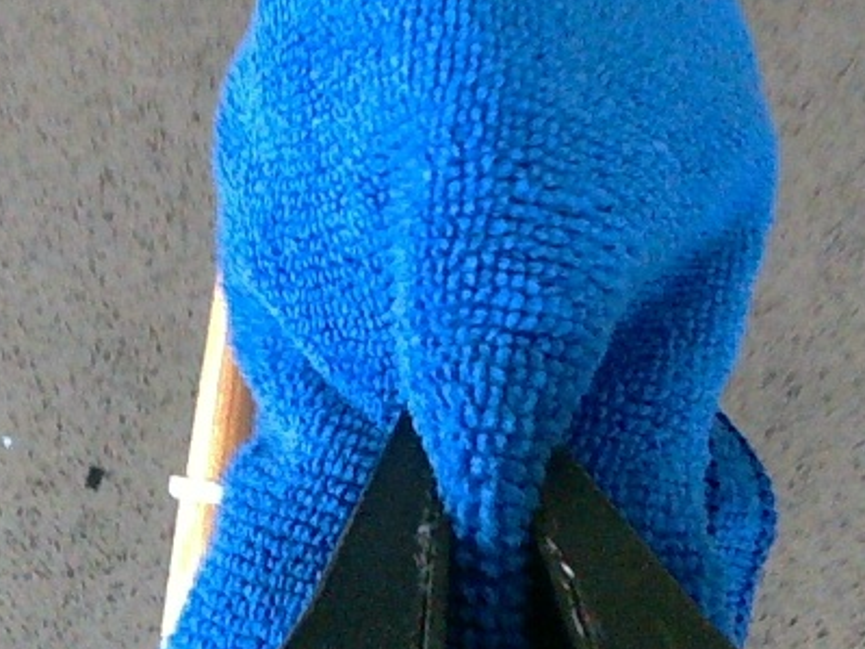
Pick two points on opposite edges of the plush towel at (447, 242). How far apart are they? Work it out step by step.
True span ≈ 7.5 cm
Edges: (218, 216), (754, 278)
Span in the image = √((754 - 218)² + (278 - 216)²) = 540 px
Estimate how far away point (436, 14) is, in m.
0.11
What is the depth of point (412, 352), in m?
0.09
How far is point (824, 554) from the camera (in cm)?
26.3
